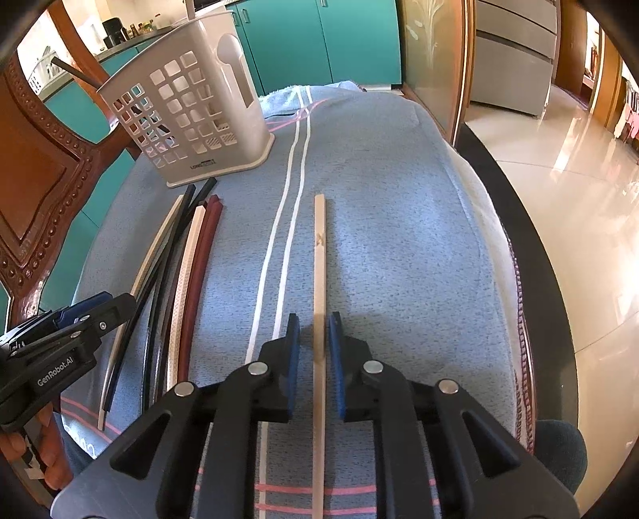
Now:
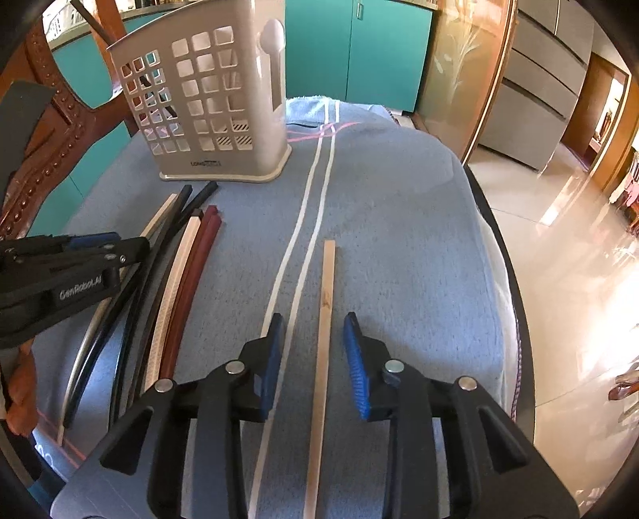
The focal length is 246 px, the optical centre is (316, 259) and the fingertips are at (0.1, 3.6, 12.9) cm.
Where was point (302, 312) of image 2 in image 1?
[294, 258]
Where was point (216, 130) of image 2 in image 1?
[204, 134]
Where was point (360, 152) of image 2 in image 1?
[330, 123]
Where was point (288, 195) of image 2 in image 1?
[274, 173]
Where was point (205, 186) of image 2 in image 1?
[205, 183]
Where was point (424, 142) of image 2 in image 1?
[387, 100]
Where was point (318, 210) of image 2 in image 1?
[300, 178]
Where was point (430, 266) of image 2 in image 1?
[404, 201]
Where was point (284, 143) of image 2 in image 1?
[266, 133]
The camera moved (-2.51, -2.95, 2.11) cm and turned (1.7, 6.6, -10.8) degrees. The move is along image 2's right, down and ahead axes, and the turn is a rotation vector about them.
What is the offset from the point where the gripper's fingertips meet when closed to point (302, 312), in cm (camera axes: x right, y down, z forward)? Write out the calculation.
Same point in image 1: (294, 258)
Lens distortion: small
Without the rotation = (294, 258) rotated by (-1.7, -6.6, 10.8) degrees = (265, 258)
Disparity in y = 258 − 312 = -54 px
Pixels from centre = 258 − 259 = -1 px
Depth = (focal length × move down − pixels from centre × move ahead) ÷ disparity = (246 × (-2.95) − (-1) × 2.11) ÷ (-54) = (-725.7 − (-2.11)) ÷ (-54) = -723.59 ÷ (-54) = 13.4 cm
Right of the camera = (x − centre x) × depth ÷ focal length = (302 − 316) × 13.4 ÷ 246 = -0.8 cm
Down from the camera = (y − centre y) × depth ÷ focal length = (312 − 259) × 13.4 ÷ 246 = 2.9 cm
From the fingertips = (right, down, depth) − fingertips = (-0.8, 2.9, 13.4) − (0.1, 3.6, 12.9) = (-0.9, -0.7, 0.5) cm
If I closed now, would that point be between the fingertips? maybe
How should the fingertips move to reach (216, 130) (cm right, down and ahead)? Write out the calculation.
Same point in image 1: (204, 134)
Lens distortion: too large to triangulate
Depth by eye ≈ 16.1 cm
Right of the camera ≈ -7.8 cm
Down from the camera ≈ -10.0 cm
From the fingertips = (right, down, depth) − fingertips = (-7.8, -10.0, 16.1) − (0.1, 3.6, 12.9) = (-7.9, -13.6, 3.2) cm
If I closed now, would that point be between the fingertips? no
